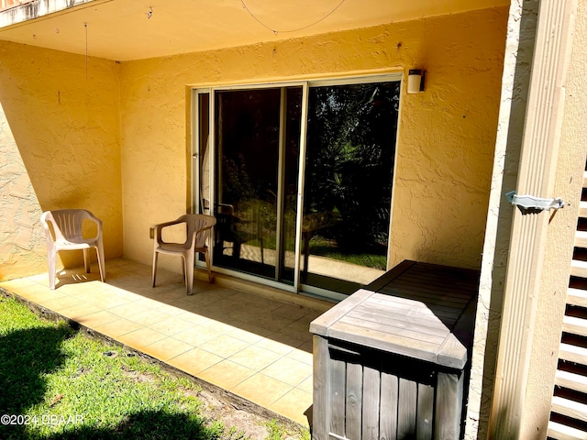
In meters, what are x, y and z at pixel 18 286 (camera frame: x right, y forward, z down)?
(-3.20, 4.79, 0.77)

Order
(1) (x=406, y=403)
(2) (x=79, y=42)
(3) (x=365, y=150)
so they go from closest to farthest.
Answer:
1. (1) (x=406, y=403)
2. (3) (x=365, y=150)
3. (2) (x=79, y=42)

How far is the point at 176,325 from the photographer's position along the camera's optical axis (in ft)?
12.9

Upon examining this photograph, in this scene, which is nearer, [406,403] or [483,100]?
[406,403]

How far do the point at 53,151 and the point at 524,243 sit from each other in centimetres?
545

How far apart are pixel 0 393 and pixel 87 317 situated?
4.07 feet

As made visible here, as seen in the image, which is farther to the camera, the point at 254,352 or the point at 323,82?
the point at 323,82

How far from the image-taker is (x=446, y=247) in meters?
3.47

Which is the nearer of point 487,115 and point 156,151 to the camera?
point 487,115

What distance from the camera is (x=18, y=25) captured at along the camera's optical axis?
397 cm

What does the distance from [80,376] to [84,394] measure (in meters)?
0.28

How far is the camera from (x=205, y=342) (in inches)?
142

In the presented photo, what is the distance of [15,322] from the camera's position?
3889 millimetres

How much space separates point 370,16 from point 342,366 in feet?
9.09

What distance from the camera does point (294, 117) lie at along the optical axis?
14.3ft

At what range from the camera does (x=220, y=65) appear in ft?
15.5

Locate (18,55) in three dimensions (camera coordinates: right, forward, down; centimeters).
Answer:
(-321, 480, -192)

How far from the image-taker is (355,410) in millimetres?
2164

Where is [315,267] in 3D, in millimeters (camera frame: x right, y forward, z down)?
(244, 4457, 513)

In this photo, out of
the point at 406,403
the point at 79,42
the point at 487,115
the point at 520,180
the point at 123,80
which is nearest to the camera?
the point at 520,180

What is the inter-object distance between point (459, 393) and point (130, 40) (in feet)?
15.3

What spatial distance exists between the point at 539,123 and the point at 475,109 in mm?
1823

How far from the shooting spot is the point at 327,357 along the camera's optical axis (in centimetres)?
220
